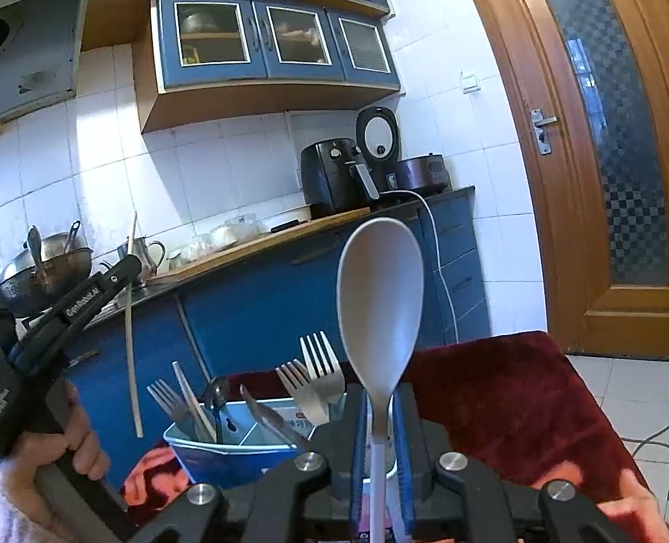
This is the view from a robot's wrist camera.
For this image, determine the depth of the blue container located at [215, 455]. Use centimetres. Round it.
Its depth is about 21 centimetres.
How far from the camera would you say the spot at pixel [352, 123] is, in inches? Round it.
Its depth is about 66 inches.
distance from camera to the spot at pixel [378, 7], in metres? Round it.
1.31 metres from the camera.
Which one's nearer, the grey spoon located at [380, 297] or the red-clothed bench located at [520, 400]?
The grey spoon is the nearer one.
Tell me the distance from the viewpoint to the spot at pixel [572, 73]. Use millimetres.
Its depth is about 925 millimetres.
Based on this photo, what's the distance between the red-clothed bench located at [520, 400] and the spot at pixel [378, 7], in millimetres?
Close to 1707 millimetres.
